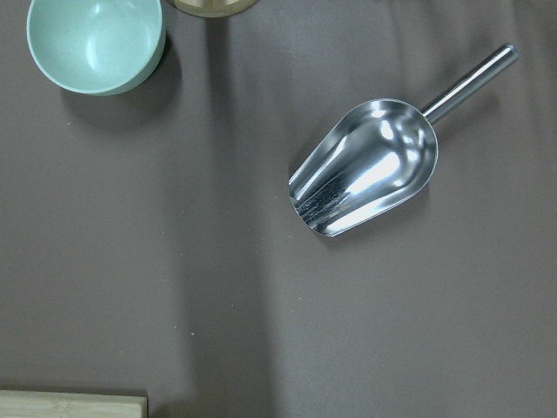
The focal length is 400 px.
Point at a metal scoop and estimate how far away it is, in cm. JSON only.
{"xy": [376, 158], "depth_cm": 38.1}
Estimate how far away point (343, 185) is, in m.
0.39
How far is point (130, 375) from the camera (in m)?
0.42
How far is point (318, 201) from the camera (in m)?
0.39
